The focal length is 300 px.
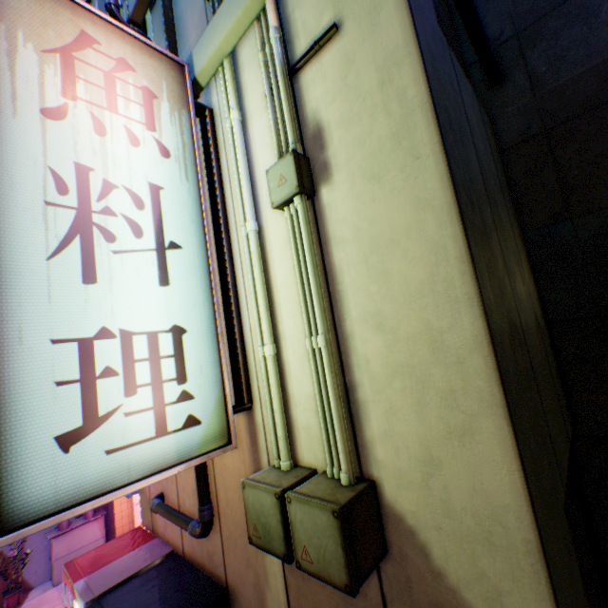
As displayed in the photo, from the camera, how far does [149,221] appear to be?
224cm

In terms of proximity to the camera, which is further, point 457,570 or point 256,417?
point 256,417

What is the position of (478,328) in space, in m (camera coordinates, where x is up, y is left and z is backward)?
(-0.12, -0.85, -1.47)

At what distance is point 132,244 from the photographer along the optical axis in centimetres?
212

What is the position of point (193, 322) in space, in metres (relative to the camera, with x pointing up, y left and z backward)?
(-0.14, 0.85, -2.32)

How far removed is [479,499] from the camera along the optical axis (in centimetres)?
148

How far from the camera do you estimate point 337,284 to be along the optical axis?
204cm

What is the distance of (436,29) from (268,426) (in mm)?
3304

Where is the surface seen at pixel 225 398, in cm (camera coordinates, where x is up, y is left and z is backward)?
(-74, 61, -238)

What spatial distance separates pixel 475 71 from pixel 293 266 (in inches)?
144

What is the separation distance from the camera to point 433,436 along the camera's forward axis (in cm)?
162

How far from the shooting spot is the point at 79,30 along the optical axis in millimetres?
2166

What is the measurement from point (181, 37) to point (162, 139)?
6.67ft

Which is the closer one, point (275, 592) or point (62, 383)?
point (62, 383)

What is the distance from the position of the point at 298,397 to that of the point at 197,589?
237 cm

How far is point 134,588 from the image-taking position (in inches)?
122

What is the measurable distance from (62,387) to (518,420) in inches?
95.3

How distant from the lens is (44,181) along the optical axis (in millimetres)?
1827

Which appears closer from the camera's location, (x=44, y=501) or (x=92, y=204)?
(x=44, y=501)

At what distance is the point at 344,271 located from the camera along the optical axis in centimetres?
200

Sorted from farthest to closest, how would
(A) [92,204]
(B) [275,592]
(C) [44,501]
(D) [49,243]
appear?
(B) [275,592] > (A) [92,204] > (D) [49,243] > (C) [44,501]

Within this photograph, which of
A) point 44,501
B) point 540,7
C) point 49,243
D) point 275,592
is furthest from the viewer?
point 540,7

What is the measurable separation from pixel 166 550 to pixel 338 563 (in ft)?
10.4
